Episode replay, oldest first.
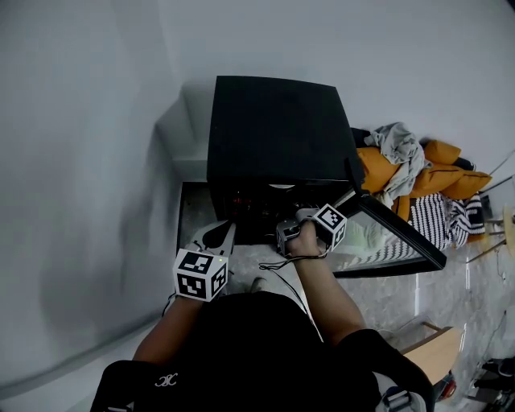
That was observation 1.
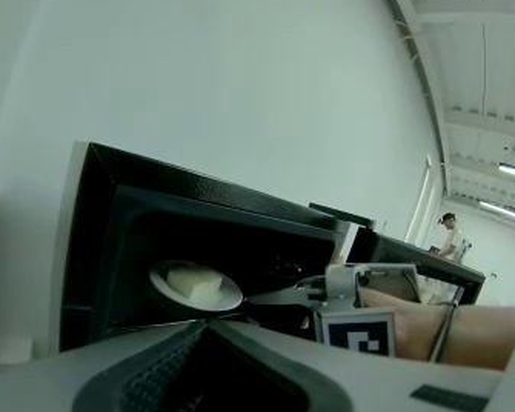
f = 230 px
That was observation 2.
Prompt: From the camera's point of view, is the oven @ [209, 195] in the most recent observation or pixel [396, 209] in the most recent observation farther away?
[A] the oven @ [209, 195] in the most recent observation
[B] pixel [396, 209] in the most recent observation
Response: B

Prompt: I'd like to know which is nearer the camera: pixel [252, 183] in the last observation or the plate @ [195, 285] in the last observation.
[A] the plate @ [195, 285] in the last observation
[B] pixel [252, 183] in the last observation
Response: A

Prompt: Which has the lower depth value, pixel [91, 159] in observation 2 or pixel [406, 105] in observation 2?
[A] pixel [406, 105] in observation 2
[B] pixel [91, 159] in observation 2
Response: B

